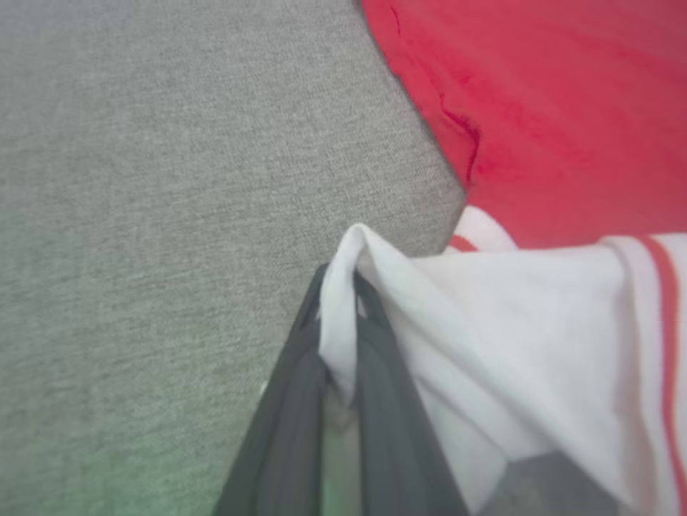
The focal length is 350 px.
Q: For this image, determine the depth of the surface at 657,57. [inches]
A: Roughly 5.5 in.
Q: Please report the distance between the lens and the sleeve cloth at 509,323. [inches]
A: Depth: 3.6 in.
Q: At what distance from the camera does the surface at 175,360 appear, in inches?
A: About 3.6 in from the camera.
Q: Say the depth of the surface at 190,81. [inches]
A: Somewhere near 5.4 in.
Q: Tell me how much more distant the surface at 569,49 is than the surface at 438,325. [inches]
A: The gap is 2.3 in.
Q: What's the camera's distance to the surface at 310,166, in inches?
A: The depth is 4.5 in.
